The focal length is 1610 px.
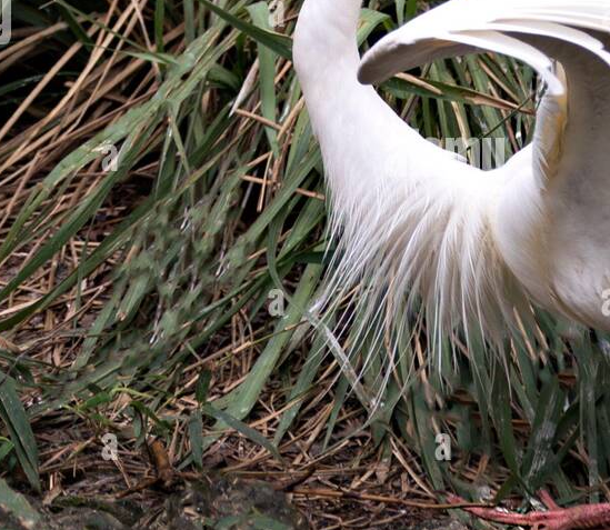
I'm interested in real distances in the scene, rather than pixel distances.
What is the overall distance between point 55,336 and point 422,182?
2.95 feet

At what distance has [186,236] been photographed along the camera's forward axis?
354 cm

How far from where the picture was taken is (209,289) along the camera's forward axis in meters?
3.51

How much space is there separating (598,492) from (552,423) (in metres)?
0.17

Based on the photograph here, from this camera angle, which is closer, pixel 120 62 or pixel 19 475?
pixel 19 475

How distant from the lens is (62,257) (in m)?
3.77

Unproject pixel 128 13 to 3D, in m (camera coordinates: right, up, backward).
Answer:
(-0.43, 0.61, -3.97)

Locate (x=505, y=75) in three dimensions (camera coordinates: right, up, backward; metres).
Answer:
(0.47, 0.45, -3.78)

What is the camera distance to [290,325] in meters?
3.42

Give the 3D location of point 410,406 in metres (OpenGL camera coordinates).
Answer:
(0.22, -0.29, -3.34)

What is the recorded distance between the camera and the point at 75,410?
3342mm

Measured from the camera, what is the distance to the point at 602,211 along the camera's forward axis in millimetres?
2879

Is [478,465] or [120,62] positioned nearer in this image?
[478,465]

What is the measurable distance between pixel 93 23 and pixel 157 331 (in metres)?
0.94

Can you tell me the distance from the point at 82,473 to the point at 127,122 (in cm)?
80

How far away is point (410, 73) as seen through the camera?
3724 millimetres

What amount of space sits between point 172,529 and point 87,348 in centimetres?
75

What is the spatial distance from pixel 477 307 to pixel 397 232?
0.25 metres

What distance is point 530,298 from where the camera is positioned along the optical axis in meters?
3.20

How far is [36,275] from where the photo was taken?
3.75m

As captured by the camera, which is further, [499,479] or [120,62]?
[120,62]
